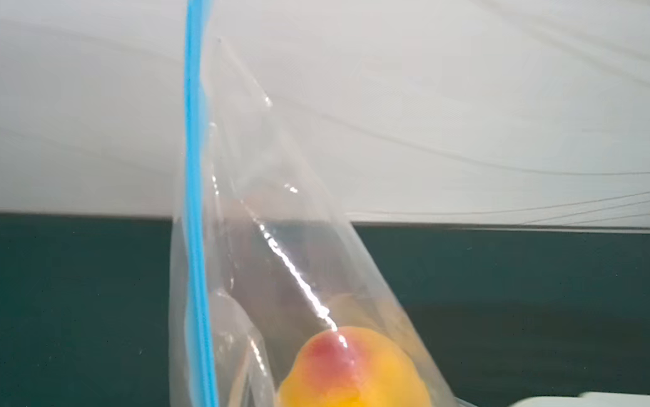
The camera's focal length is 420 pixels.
[request] distance from camera to the spot at (515,277) in cm?
[reply] 45.9 cm
[request] Estimate the distance from the camera to the spot at (497,303). Use cm.
[reply] 43.7 cm
[request] What's the camera's distance to the spot at (591,193) in cm?
[reply] 50.2 cm
[request] please estimate depth for the spot at (548,0)
Use cm.
[reply] 33.5 cm
[request] Looking at this photo, is the spot at (524,47) farther from the camera than the spot at (594,144)? Answer yes or no.
[reply] no
[request] Quick one: depth of the spot at (375,220) in cm?
[reply] 48.1 cm
[request] I'd like to know the distance between the spot at (375,220) and the spot at (497,303). Use cm.
[reply] 13.8 cm
